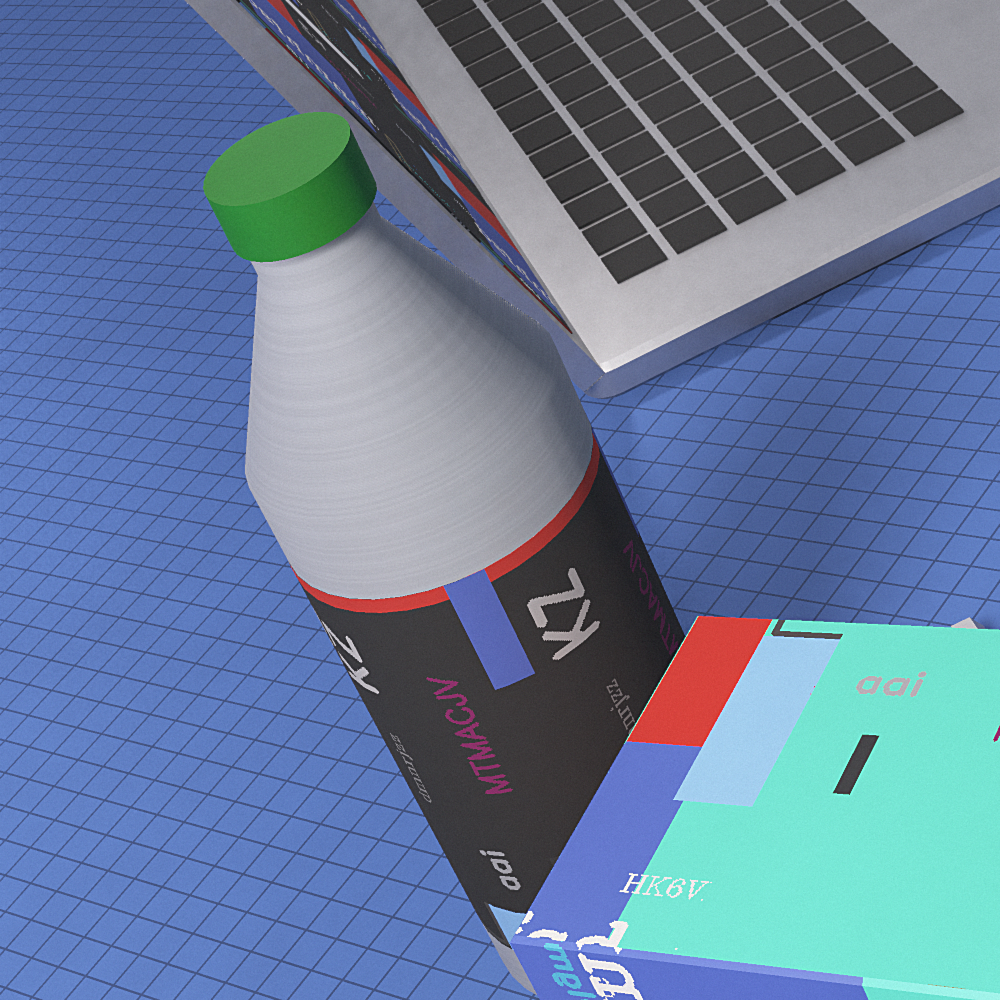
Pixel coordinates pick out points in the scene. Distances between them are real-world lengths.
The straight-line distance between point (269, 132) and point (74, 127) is 21.6 inches.
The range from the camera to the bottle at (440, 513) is 22.2 inches.
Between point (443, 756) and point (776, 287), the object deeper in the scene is point (776, 287).
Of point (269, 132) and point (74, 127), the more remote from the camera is point (74, 127).
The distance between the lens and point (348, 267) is 21.9 inches.
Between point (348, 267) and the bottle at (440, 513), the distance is 2.0 inches.
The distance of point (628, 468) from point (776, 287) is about 2.7 inches.
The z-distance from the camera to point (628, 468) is 31.4 inches.
